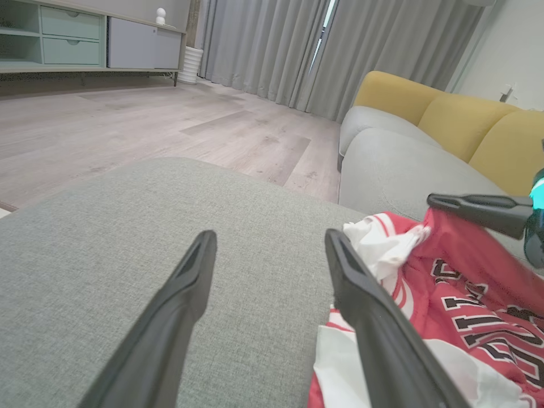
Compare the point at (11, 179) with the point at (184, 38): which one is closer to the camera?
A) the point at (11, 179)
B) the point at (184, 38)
A)

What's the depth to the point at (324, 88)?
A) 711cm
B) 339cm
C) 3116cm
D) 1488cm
B)

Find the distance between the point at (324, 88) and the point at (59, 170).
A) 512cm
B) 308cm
B)

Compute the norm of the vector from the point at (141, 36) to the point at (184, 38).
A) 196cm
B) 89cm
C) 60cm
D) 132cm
C)

